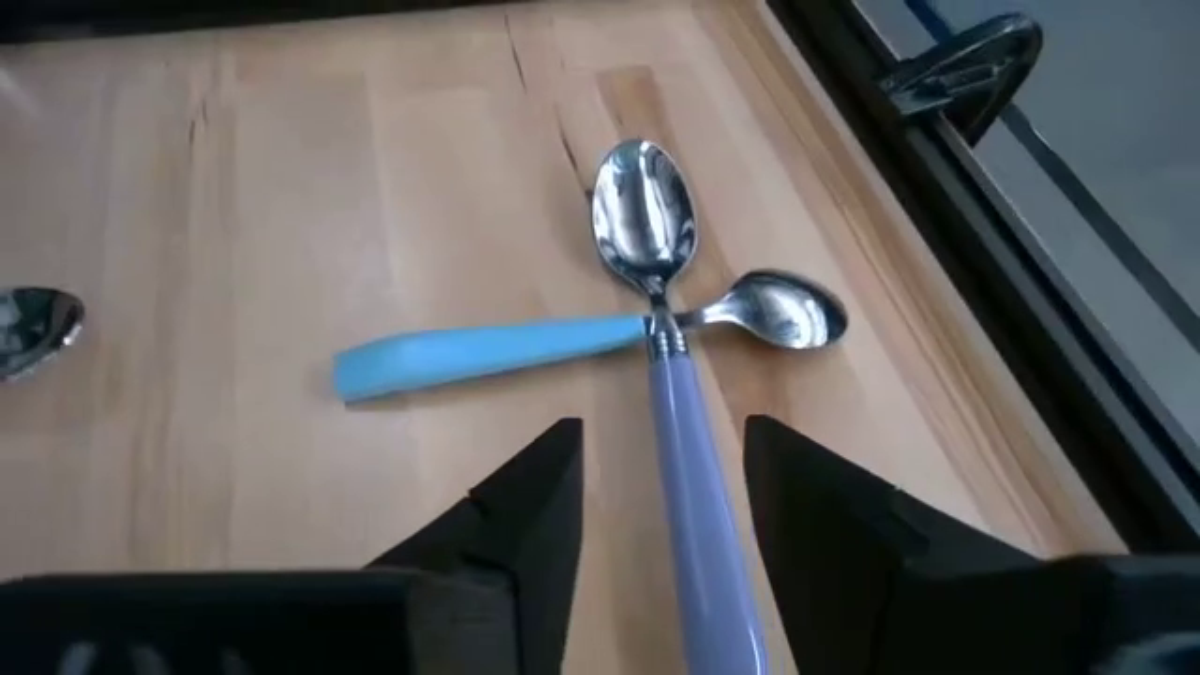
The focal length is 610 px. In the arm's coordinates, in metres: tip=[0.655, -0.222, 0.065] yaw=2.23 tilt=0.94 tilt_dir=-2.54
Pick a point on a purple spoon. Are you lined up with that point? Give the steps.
Purple spoon: at (679, 441)
Going straight down, the gripper lands at: (634, 529)
Error right in the picture ≈ 0.011 m
Error up in the picture ≈ 0.021 m
Picture right, in the arm's axes = (cos(yaw), sin(yaw)) = (cos(2.23), sin(2.23)) = (-0.612, 0.790)
Picture up, in the arm's axes = (-sin(yaw), cos(yaw)) = (-0.790, -0.612)
Move = error right × picture right + error up × picture up = 0.011 × (-0.612, 0.790) + 0.021 × (-0.790, -0.612) = (-0.023, -0.004) m
New position = tip + move = (0.655, -0.222) + (-0.023, -0.004) = (0.632, -0.226) m
Distance to move = √((-0.023)² + (-0.004)²) = 0.023 m
Lined up (within 0.02 m)? 0.023 ≥ 0.02, so no
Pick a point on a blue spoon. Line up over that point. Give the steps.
Blue spoon: at (492, 353)
Going straight down, the gripper lands at: (634, 529)
Error right in the picture ≈ -0.041 m
Error up in the picture ≈ 0.044 m
Picture right, in the arm's axes = (cos(yaw), sin(yaw)) = (cos(2.23), sin(2.23)) = (-0.612, 0.790)
Picture up, in the arm's axes = (-sin(yaw), cos(yaw)) = (-0.790, -0.612)
Move = error right × picture right + error up × picture up = -0.041 × (-0.612, 0.790) + 0.044 × (-0.790, -0.612) = (-0.010, -0.059) m
New position = tip + move = (0.655, -0.222) + (-0.010, -0.059) = (0.645, -0.281) m
Distance to move = √((-0.010)² + (-0.059)²) = 0.060 m
Lined up before the move (within 0.02 m)? 0.060 ≥ 0.02, so no
